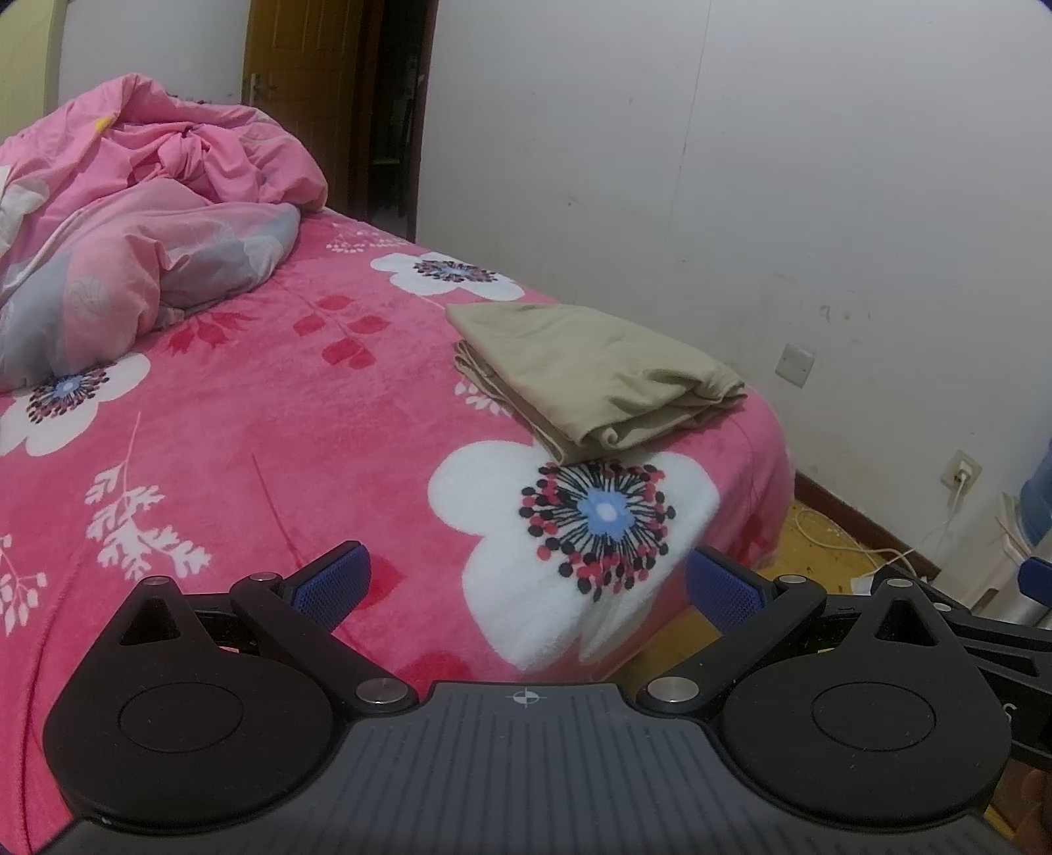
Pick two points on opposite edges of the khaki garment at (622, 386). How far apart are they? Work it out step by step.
Real size ≈ 27.3 cm
Edges: (470, 380), (745, 391)
Apparent size = sqrt((745 - 470)^2 + (391 - 380)^2) = 275 px
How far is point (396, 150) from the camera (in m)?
2.653
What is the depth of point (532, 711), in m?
0.056
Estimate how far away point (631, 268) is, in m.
1.332
